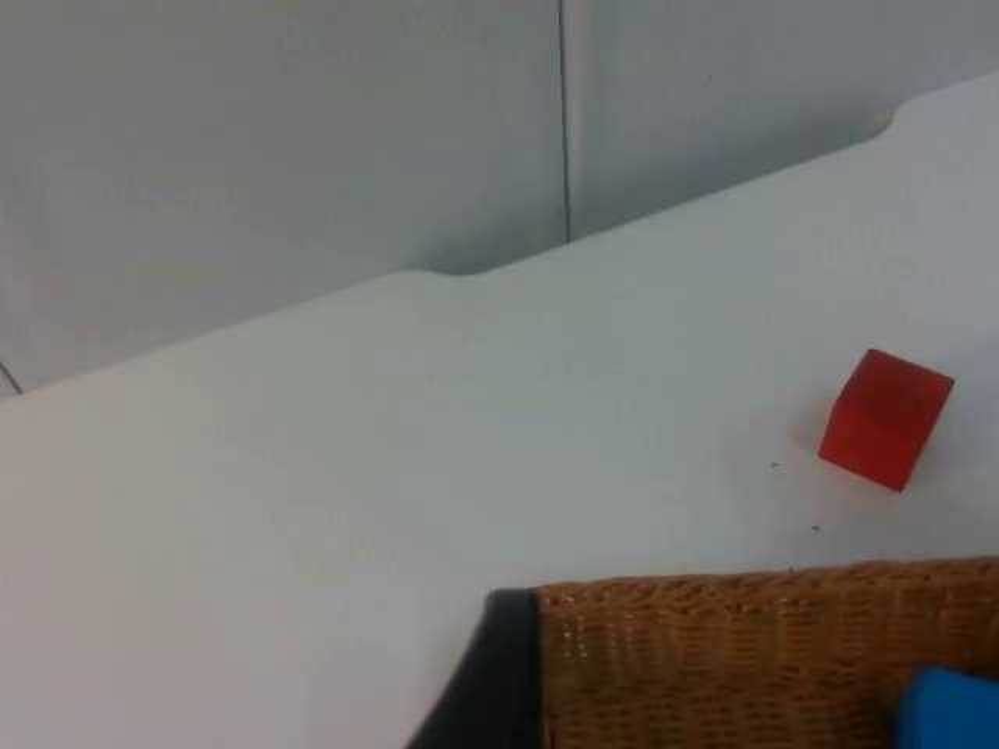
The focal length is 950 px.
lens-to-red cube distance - 20.3 inches
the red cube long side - 2.7 inches
